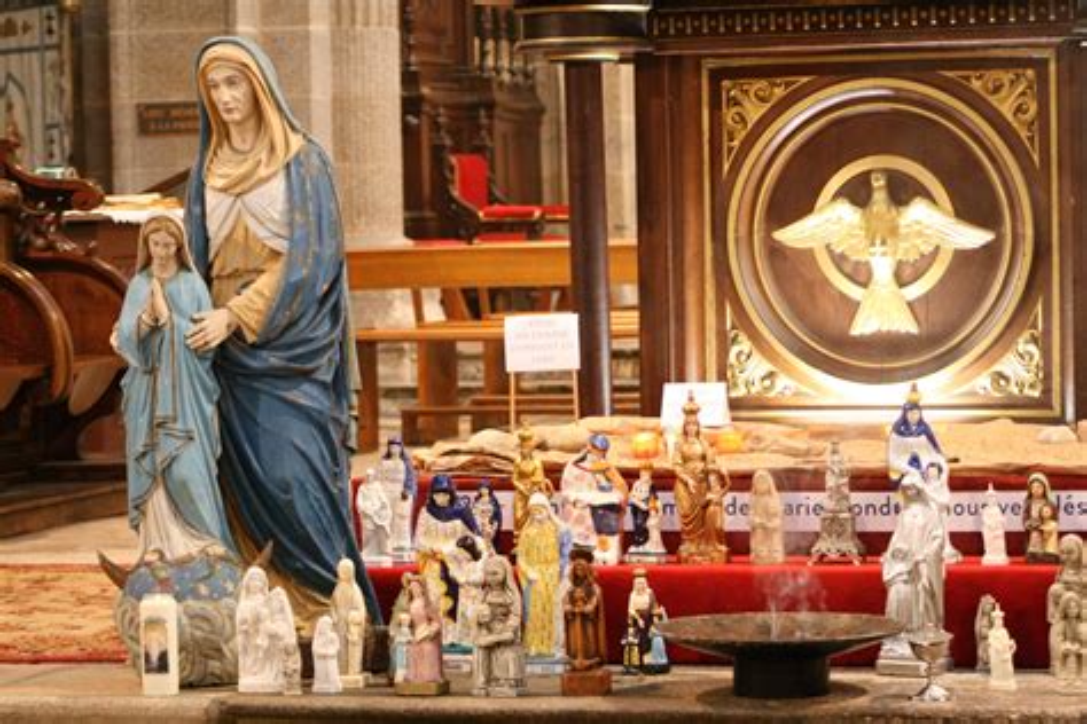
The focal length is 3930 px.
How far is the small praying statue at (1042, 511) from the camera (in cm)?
1072.6
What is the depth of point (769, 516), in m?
10.934
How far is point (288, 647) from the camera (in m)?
10.283
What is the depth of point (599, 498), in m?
11.047
